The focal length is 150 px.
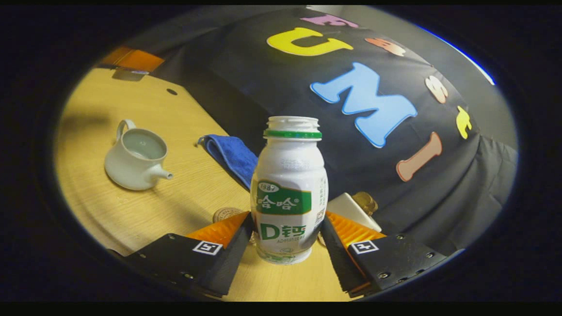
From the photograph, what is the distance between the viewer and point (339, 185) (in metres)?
0.51

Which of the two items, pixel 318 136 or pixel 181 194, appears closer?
pixel 318 136

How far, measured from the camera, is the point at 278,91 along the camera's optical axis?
0.49m

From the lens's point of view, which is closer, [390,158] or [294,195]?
[294,195]

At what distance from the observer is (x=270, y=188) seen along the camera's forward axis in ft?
0.32

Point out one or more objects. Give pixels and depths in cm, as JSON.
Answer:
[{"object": "printed label", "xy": [282, 205], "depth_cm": 9.7}]

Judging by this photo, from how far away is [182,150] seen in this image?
0.26 m

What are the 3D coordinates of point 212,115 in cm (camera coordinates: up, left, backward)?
(20.9, 28.8, -55.1)

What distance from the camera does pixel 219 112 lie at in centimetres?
54.9

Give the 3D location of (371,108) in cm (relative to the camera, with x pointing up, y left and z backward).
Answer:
(22.3, -35.0, -44.9)

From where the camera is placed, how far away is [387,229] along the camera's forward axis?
1.634ft

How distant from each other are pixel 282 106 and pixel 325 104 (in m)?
0.15

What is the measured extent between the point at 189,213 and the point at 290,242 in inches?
5.90

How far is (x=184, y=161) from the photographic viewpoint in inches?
9.30

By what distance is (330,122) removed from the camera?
0.48 metres

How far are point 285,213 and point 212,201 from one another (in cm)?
17.7

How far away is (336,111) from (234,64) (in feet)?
1.56

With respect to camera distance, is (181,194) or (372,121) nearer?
(181,194)
